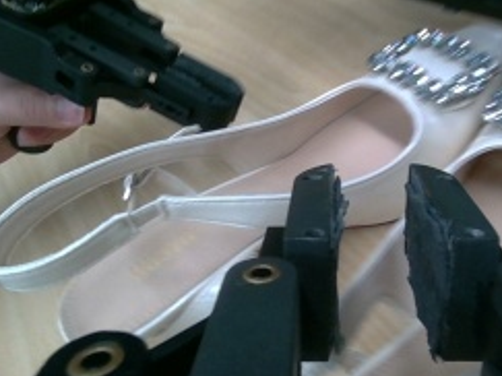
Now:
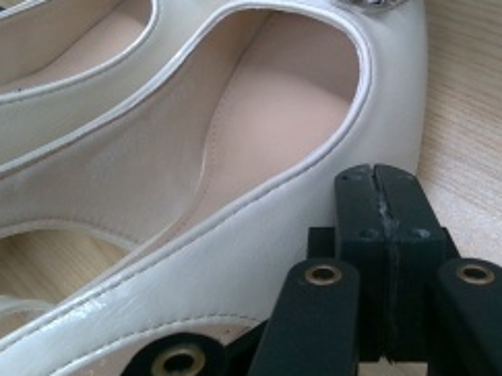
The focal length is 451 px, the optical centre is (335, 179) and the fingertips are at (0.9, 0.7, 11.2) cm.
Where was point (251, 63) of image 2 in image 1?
[481, 177]
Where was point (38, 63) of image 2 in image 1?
[291, 148]
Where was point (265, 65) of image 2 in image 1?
[495, 180]
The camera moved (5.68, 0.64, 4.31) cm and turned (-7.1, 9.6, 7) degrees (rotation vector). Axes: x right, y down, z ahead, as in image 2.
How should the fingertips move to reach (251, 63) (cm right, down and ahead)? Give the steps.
Match in image 1: (481, 177)
Lens distortion: small
Corrected for the turn = (481, 177) rotated by (7.1, -9.6, -7) degrees = (398, 109)
Parallax in x = 398 - 251 = 147 px
Pixels from centre = 398 - 335 = 63 px
Depth = (focal length * move right - pixels from centre * move ahead) / parallax = (451 * 5.68 - 63 * 4.31) / 147 = (2561.68 - 271.53) / 147 = 2290.15 / 147 = 15.6 cm
Right of the camera = (x - centre x) * depth / focal length = (251 - 335) * 15.6 / 451 = -2.9 cm
Down from the camera = (y - centre y) * depth / focal length = (63 - 179) * 15.6 / 451 = -4.0 cm
Offset = (right, down, depth) - fingertips = (-2.9, -4.0, 15.6) - (0.9, 0.7, 11.2) = (-3.8, -4.7, 4.4) cm
Between the fingers? no
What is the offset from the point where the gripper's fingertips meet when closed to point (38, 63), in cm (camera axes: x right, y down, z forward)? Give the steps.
Match in image 1: (291, 148)
Lens distortion: small
Corrected for the turn = (291, 148) rotated by (7.1, -9.6, -7) degrees = (204, 100)
Parallax in x = 204 - 38 = 166 px
Pixels from centre = 204 - 335 = -131 px
Depth = (focal length * move right - pixels from centre * move ahead) / parallax = (451 * 5.68 - (-131) * 4.31) / 166 = (2561.68 - (-564.61)) / 166 = 3126.29 / 166 = 18.8 cm
Right of the camera = (x - centre x) * depth / focal length = (38 - 335) * 18.8 / 451 = -12.4 cm
Down from the camera = (y - centre y) * depth / focal length = (63 - 179) * 18.8 / 451 = -4.8 cm
Offset = (right, down, depth) - fingertips = (-12.4, -4.8, 18.8) - (0.9, 0.7, 11.2) = (-13.3, -5.5, 7.6) cm
Between the fingers? no
